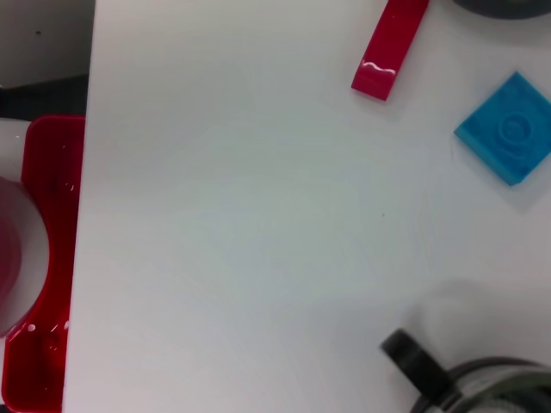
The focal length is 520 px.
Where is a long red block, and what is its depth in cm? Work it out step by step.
Pixel: (389, 51)
Edge pixels: (372, 36), (407, 52)
Apparent size = √((407 - 372)² + (52 - 36)²) = 38 px
Actual size ≈ 1.6 cm
Depth = focal length × actual size / apparent size = 520 × 1.6 / 38 = 21.9 cm
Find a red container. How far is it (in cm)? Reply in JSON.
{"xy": [65, 249], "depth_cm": 68.5}
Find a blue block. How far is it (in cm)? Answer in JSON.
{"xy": [510, 128], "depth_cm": 20.7}
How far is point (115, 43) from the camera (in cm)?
22.7
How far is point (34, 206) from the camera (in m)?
0.65
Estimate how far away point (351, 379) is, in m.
0.21
